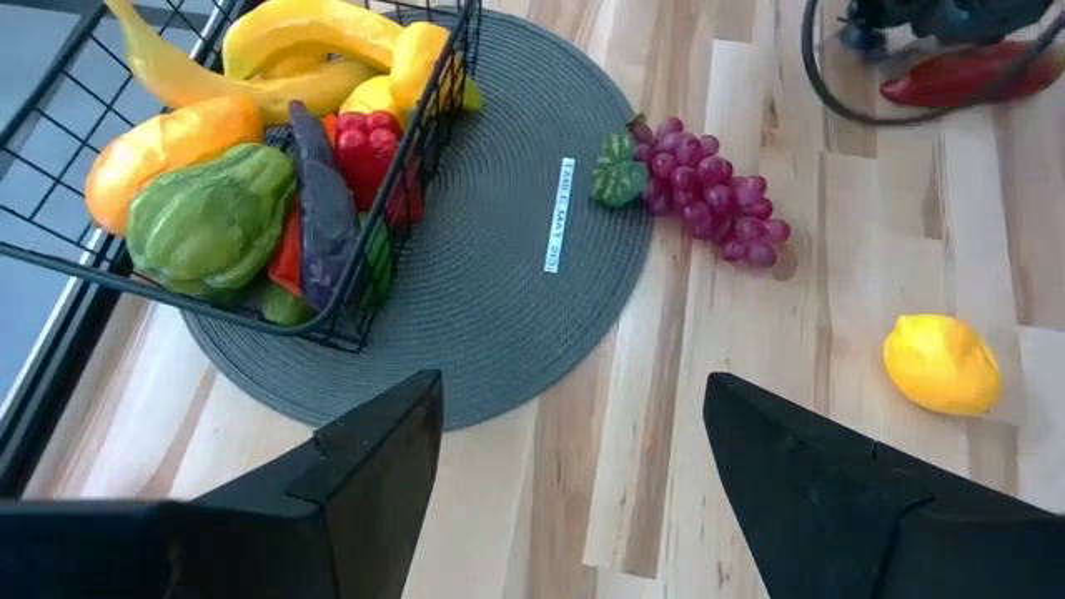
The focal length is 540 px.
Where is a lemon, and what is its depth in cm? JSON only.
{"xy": [941, 365], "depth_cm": 31.2}
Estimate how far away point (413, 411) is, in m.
0.085
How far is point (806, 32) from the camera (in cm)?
45.6
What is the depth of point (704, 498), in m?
0.332
